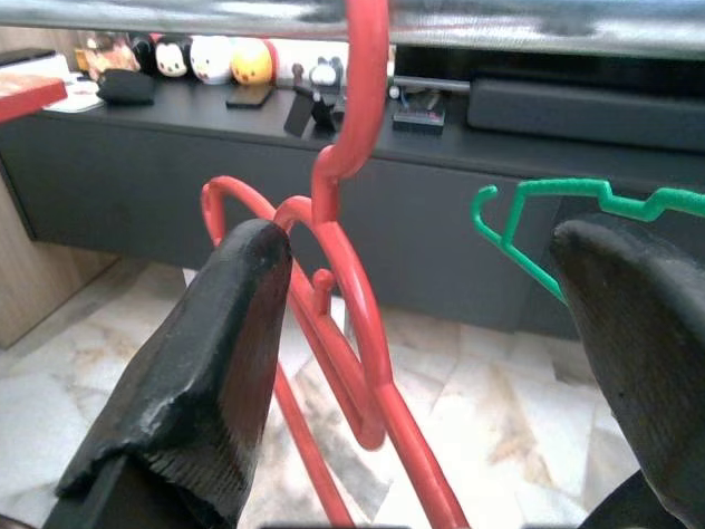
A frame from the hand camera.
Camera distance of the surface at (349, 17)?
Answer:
Roughly 9.7 centimeters
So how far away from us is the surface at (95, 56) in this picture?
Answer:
Roughly 102.0 centimeters
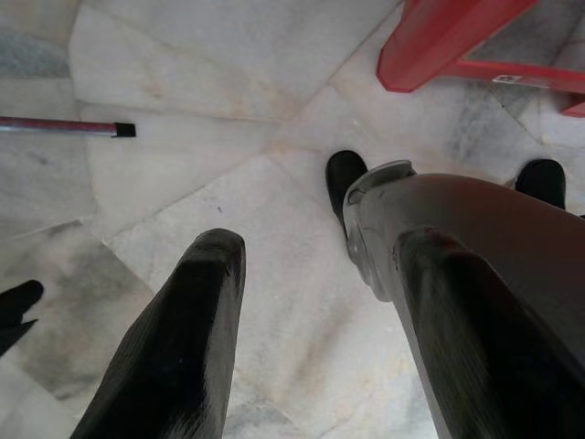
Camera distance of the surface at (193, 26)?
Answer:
Roughly 59.3 centimeters
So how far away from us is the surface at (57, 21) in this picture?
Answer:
Roughly 60.3 centimeters
